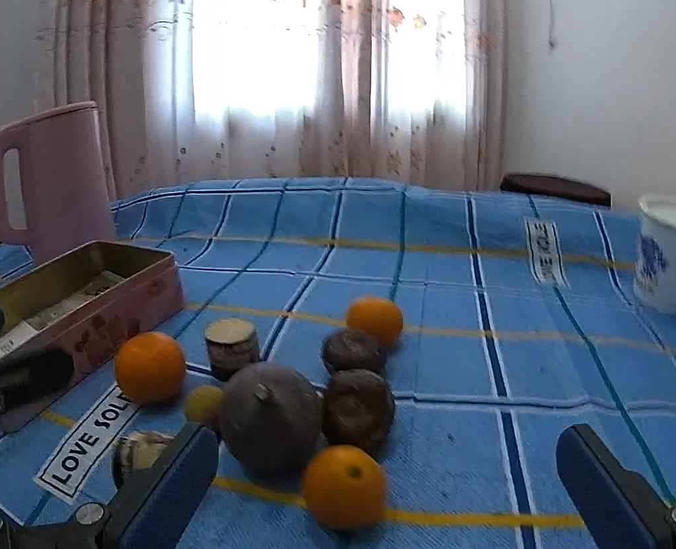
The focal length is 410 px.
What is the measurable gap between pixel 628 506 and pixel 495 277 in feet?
1.096

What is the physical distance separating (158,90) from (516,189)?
168.8cm

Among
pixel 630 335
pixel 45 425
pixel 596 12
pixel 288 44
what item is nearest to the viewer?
pixel 45 425

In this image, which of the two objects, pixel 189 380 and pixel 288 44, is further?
pixel 288 44

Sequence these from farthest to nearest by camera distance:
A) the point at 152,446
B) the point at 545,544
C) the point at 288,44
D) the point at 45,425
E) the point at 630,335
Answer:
the point at 288,44
the point at 630,335
the point at 45,425
the point at 152,446
the point at 545,544

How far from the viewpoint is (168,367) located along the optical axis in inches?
8.64

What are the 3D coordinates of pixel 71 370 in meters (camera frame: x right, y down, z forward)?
(-0.105, 0.034, 0.131)

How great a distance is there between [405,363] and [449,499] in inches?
4.28

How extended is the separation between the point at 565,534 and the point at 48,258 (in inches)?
24.26

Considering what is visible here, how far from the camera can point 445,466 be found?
17.3 cm

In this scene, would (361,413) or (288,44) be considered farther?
(288,44)

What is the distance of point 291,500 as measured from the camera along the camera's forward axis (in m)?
0.161

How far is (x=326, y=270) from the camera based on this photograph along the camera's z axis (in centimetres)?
40.1

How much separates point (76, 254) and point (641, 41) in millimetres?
2668

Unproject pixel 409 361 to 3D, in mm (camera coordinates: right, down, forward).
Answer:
(46, 56, 256)

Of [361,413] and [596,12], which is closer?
[361,413]

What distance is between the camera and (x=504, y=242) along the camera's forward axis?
16.12 inches

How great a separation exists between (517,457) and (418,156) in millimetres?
1894

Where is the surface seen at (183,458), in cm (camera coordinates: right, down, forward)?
(-3.9, 4.4, 8.9)

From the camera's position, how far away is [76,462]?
173mm

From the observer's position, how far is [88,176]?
18.70 inches

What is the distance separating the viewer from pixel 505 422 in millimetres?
194

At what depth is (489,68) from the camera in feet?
6.862
